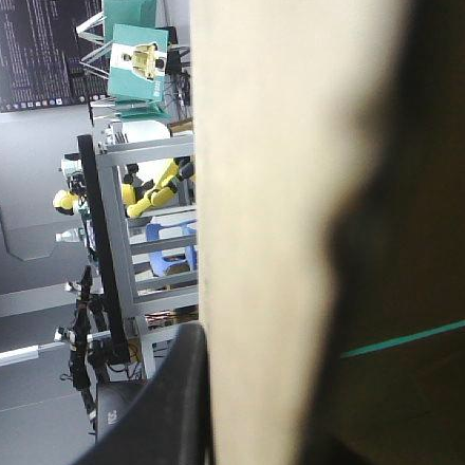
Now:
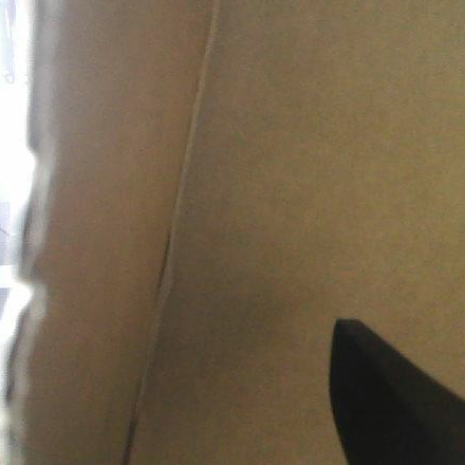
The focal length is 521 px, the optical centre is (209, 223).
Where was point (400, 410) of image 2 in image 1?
on the gripper
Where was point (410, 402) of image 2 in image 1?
on the gripper
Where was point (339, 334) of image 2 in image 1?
on the gripper
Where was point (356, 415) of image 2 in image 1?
on the gripper
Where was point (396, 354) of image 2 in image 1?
on the gripper
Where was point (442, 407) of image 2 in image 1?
on the gripper
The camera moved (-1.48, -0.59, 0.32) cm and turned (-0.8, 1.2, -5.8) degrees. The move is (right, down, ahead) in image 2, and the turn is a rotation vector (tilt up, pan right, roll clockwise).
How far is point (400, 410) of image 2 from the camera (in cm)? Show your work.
In image 1: it moves with the camera, so can't triangulate
Depth ~ 8.2 cm
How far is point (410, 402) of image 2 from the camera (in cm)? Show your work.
In image 1: it moves with the camera, so can't triangulate
Depth ~ 8.2 cm
